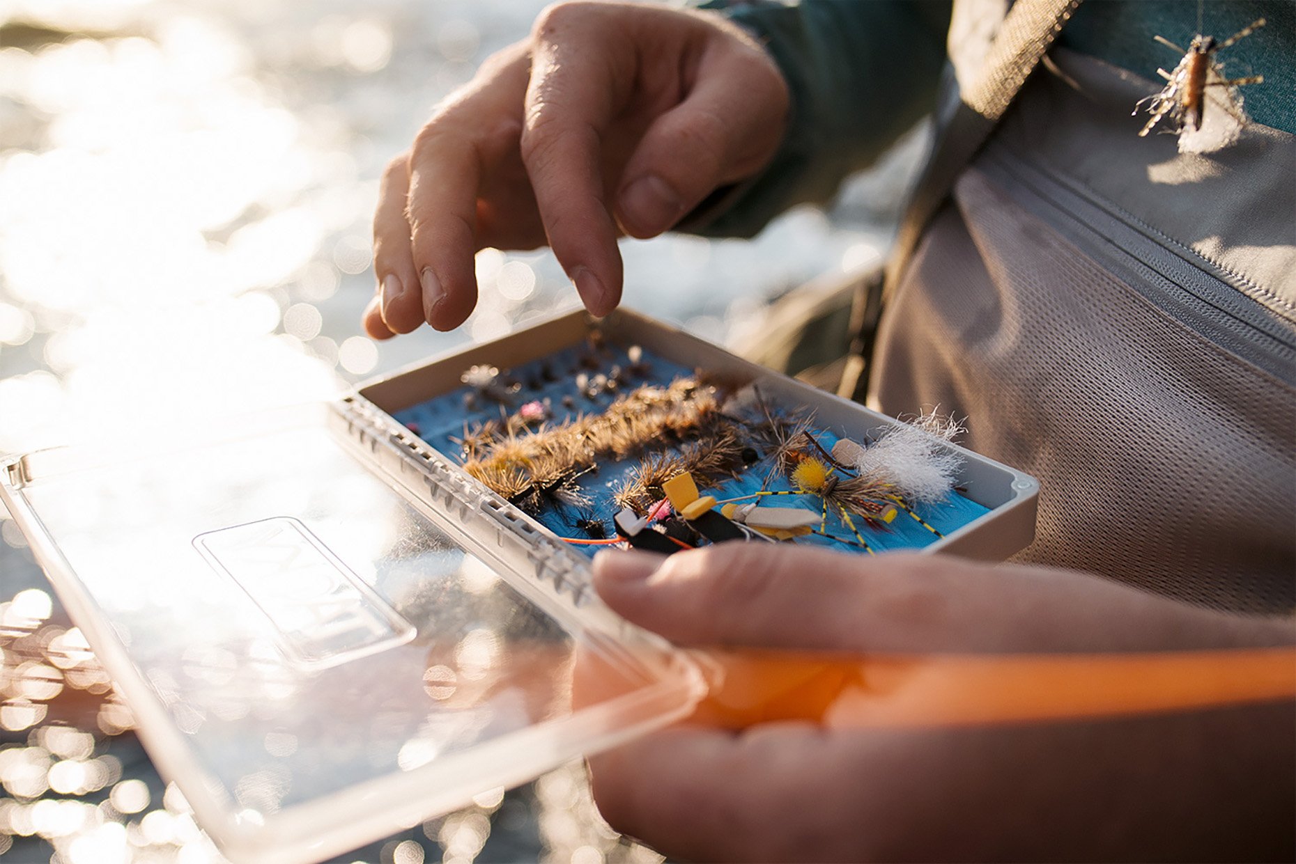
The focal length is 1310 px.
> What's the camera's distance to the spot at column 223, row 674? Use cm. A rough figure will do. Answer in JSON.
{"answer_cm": 21}
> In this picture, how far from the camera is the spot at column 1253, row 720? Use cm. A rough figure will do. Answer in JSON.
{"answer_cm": 19}
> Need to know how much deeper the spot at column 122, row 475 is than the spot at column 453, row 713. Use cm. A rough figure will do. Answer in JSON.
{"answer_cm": 6}
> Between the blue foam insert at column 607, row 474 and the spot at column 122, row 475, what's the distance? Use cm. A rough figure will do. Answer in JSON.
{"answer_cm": 10}
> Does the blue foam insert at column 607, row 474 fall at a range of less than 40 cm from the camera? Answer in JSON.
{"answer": true}
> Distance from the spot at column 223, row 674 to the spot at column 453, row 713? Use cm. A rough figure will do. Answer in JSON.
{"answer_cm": 4}
